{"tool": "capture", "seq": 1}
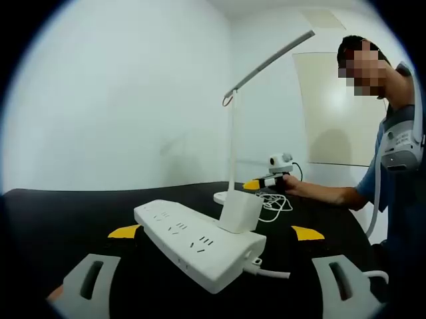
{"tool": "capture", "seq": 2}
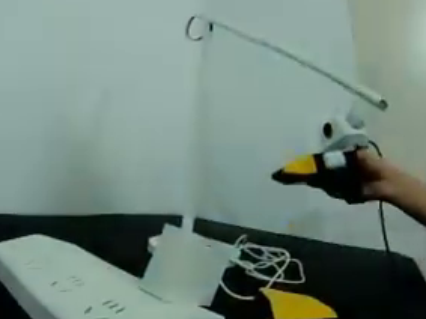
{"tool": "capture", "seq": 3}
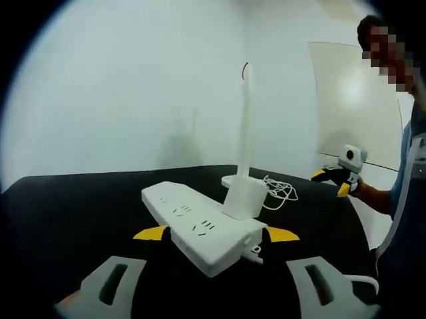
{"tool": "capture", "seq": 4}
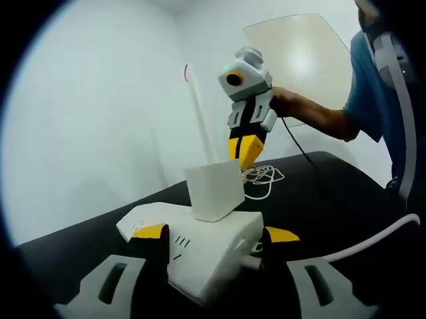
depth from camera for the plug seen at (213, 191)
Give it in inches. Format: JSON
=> {"result_in": 4.6}
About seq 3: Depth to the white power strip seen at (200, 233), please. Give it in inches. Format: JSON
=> {"result_in": 5.3}
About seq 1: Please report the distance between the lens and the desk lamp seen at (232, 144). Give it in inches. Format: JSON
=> {"result_in": 18.4}
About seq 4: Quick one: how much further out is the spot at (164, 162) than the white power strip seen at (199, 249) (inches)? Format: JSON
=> {"result_in": 21.5}
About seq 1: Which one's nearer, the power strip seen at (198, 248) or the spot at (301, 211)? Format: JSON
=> {"result": "power strip seen at (198, 248)"}
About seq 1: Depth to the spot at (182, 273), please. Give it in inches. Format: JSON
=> {"result_in": 4.6}
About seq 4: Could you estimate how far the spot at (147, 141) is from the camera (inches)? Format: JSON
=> {"result_in": 22.4}
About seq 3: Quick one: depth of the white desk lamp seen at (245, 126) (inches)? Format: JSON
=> {"result_in": 17.8}
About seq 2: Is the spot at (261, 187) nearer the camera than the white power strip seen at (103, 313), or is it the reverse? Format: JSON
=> {"result": "white power strip seen at (103, 313)"}
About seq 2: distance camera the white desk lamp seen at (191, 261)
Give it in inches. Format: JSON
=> {"result_in": 8.2}
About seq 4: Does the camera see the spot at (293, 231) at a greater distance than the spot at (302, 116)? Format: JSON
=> {"result": false}
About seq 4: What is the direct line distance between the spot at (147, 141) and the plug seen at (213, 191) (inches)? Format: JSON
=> {"result_in": 21.9}
